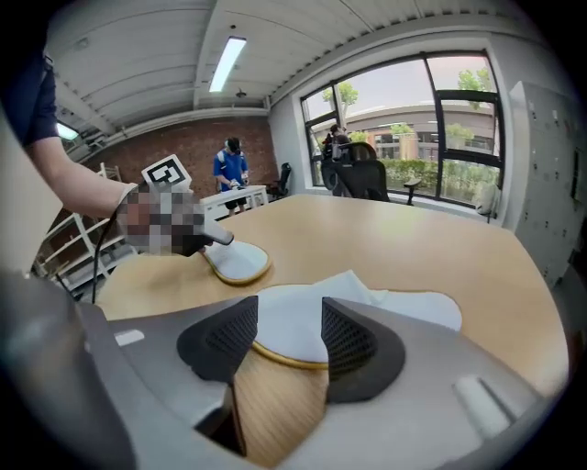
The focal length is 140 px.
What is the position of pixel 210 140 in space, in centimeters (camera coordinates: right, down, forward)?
(-185.5, -203.9, 257.6)

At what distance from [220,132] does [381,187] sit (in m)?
3.510

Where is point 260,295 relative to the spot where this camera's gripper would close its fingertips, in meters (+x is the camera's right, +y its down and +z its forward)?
(-0.032, 0.031, 0.058)

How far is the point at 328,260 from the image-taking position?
238 mm

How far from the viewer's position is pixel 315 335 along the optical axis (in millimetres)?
115

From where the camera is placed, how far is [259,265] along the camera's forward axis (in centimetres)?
24.3

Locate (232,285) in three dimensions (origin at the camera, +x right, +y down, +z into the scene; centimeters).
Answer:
(-9.8, 9.3, 21.0)

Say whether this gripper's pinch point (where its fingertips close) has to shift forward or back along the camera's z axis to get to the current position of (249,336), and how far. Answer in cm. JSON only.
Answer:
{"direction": "back", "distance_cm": 2.7}

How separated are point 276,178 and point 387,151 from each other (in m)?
2.882

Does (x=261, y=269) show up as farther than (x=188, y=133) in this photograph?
No

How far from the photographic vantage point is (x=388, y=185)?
6.689 ft

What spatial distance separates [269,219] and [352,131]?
2688 mm

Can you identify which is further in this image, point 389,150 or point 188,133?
point 188,133

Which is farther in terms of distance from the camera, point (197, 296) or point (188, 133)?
point (188, 133)

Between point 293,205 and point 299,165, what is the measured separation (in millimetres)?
2834

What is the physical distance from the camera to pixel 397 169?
5.945ft

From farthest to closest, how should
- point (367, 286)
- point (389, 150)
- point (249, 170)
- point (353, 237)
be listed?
point (249, 170), point (389, 150), point (353, 237), point (367, 286)

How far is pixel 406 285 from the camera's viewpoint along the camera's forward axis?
15.3 centimetres

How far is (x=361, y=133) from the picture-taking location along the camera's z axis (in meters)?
2.008

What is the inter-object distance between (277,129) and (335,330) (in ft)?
13.303

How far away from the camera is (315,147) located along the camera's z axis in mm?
2885

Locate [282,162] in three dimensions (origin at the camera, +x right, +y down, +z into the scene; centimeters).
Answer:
(-25.8, -182.0, 353.5)

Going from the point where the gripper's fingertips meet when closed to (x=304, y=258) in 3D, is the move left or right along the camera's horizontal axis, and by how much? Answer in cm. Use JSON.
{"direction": "right", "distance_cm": 3.2}

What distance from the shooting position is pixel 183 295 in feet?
0.641

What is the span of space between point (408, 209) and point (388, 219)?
0.130m

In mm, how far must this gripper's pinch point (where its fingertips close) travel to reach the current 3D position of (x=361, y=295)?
99

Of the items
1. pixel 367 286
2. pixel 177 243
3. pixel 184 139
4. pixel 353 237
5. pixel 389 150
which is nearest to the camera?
pixel 367 286
